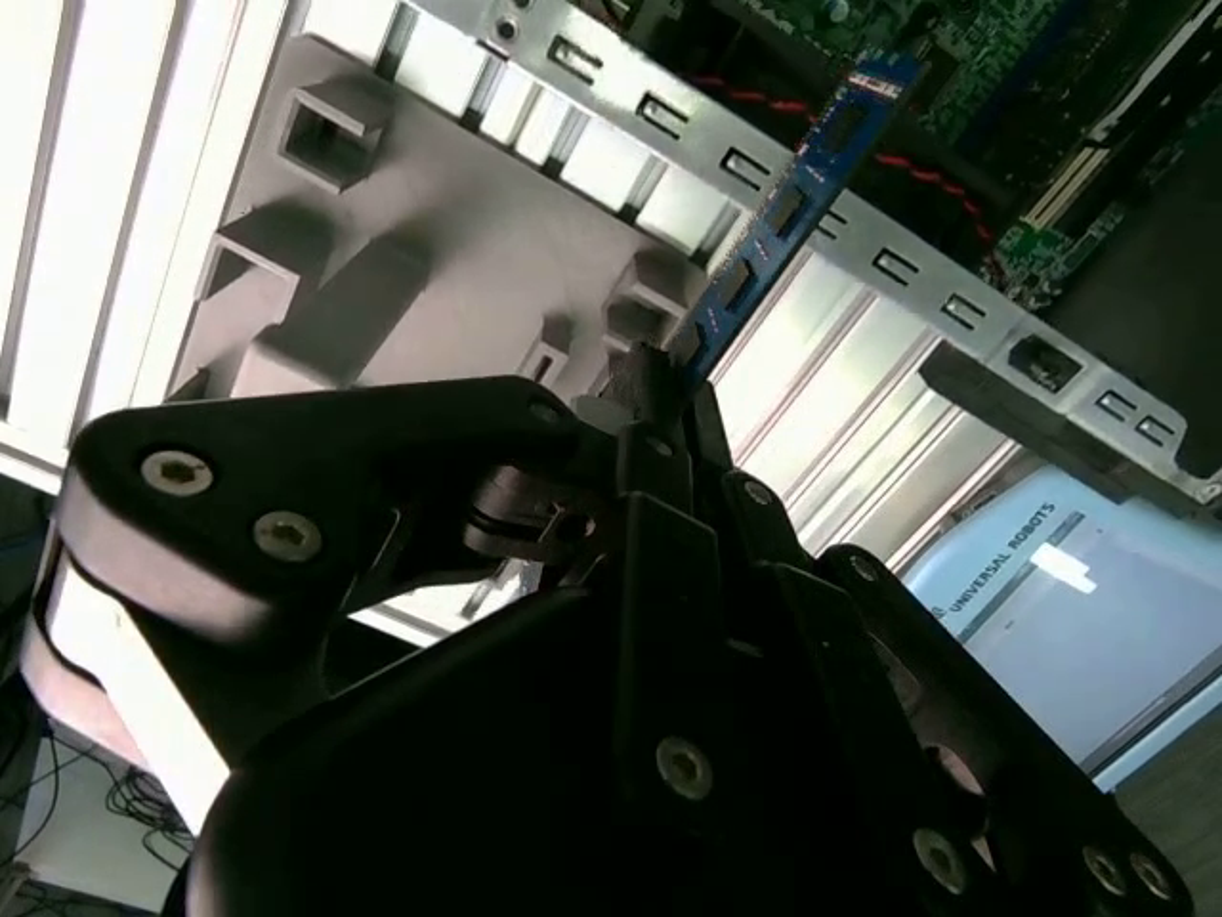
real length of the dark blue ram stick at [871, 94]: 6.7 cm
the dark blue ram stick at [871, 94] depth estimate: 12.9 cm
